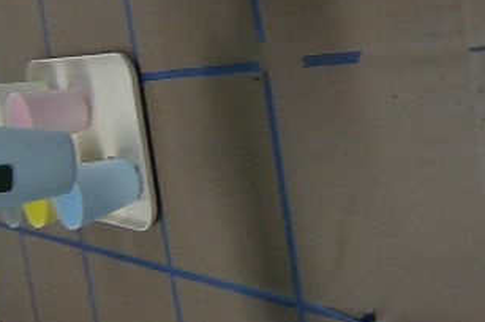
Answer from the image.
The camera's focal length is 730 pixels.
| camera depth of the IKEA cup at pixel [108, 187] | 87.0 centimeters |
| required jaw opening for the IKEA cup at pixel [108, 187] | 6.8 centimeters |
